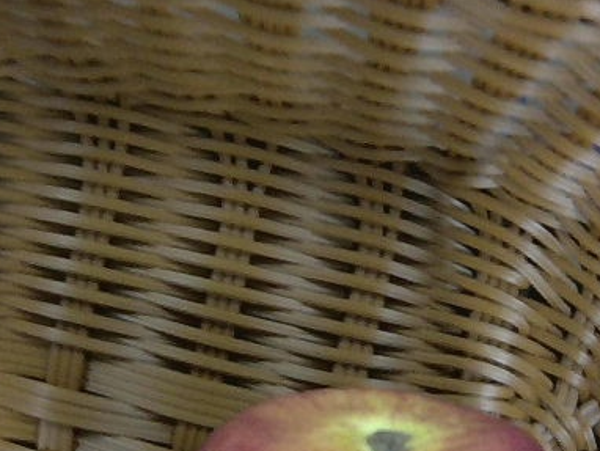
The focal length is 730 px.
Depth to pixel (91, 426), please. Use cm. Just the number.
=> 17.5
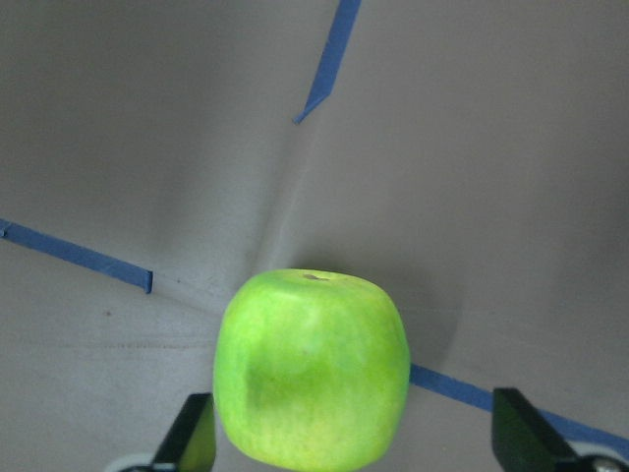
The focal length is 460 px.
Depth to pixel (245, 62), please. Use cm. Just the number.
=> 22.6
